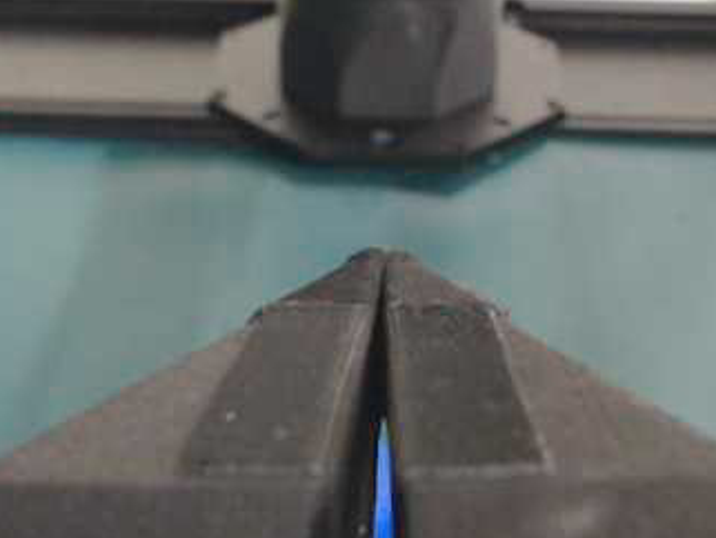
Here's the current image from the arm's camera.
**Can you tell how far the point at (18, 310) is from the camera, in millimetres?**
Around 643 millimetres

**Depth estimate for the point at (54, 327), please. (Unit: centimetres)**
Around 63.1 centimetres

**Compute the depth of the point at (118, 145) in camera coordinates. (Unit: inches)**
Around 31.3 inches

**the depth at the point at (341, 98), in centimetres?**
Around 74.6 centimetres

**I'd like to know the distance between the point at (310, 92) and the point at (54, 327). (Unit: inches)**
Around 8.1 inches

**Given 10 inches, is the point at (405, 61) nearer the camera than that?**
No

